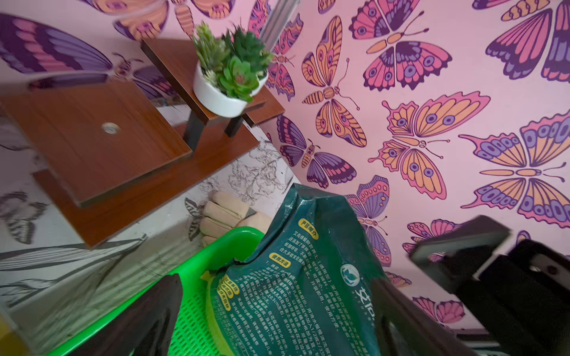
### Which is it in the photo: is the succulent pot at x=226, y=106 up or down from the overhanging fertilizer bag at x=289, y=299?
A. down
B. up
B. up

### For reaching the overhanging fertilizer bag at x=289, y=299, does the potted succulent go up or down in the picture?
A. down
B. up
A. down

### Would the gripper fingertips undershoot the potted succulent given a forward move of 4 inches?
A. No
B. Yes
B. Yes

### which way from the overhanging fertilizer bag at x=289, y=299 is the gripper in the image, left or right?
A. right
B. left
B. left

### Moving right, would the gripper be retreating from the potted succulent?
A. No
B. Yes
B. Yes

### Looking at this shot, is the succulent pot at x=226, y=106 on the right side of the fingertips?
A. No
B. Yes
A. No

